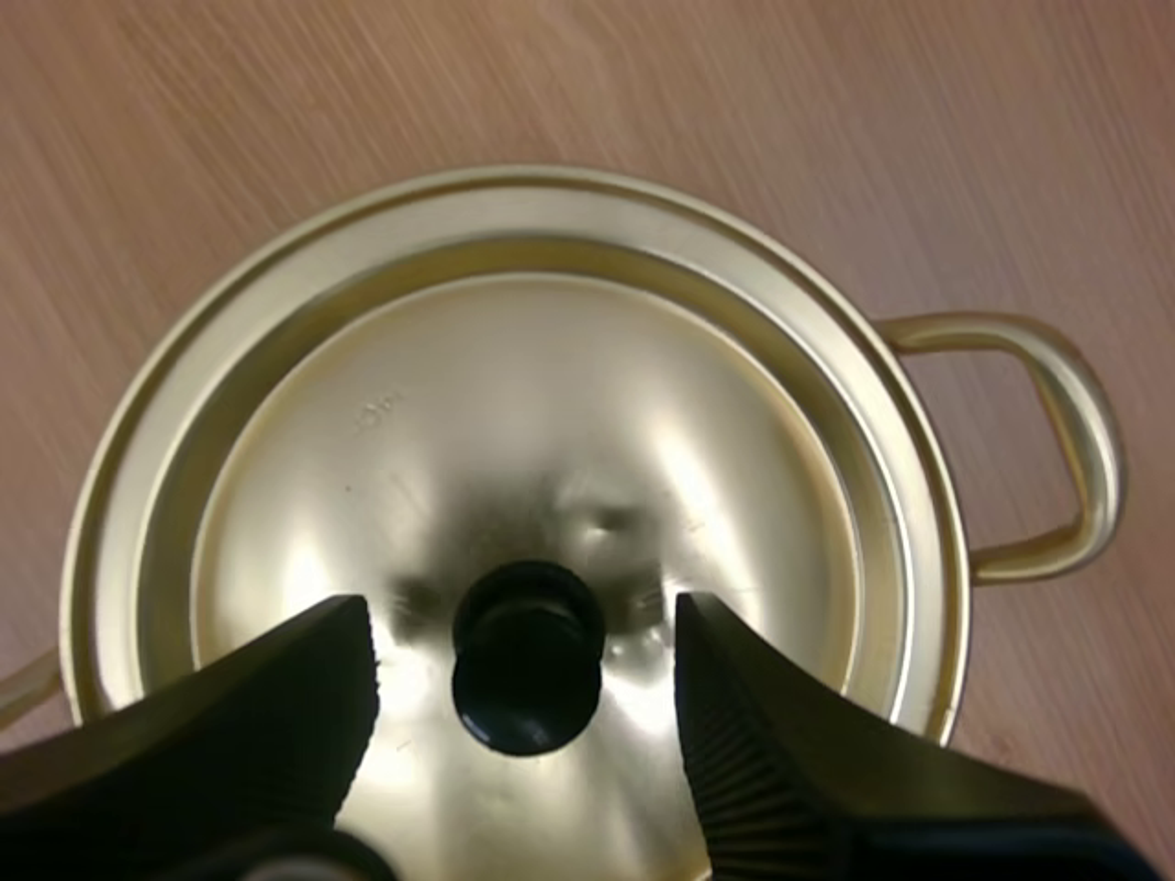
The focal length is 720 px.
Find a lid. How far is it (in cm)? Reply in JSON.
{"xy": [483, 371], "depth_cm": 13.7}
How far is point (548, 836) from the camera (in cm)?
13.8
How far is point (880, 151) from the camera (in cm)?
20.9
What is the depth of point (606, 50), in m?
0.201
